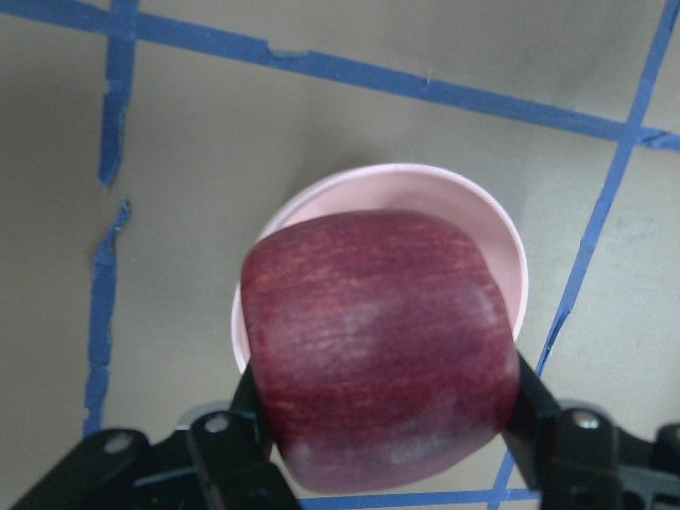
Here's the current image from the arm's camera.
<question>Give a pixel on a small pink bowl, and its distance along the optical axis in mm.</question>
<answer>(425,181), 216 mm</answer>
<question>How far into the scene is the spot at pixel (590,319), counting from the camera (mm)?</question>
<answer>291 mm.</answer>
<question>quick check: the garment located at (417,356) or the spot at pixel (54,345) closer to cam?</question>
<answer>This photo doesn't show any garment.</answer>
